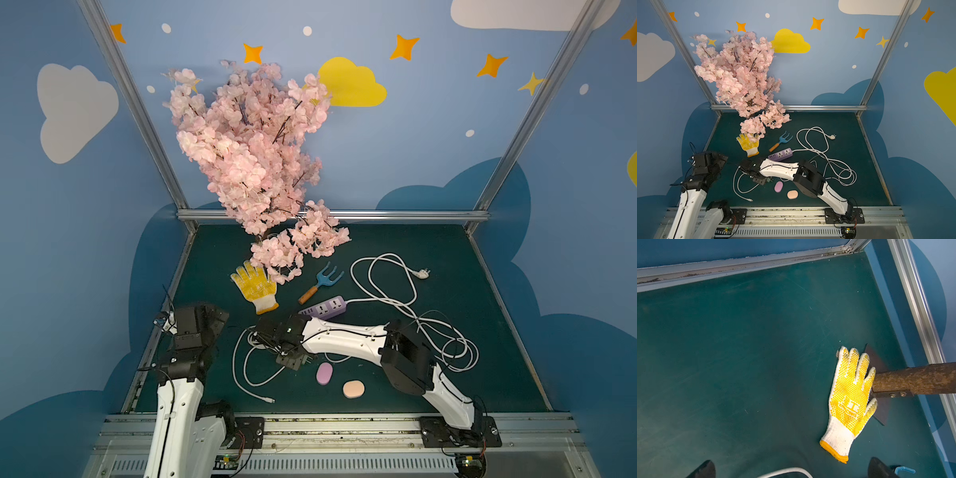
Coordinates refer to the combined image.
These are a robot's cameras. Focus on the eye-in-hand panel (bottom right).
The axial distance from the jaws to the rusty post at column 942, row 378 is 17 centimetres.
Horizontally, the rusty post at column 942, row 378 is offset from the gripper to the right.
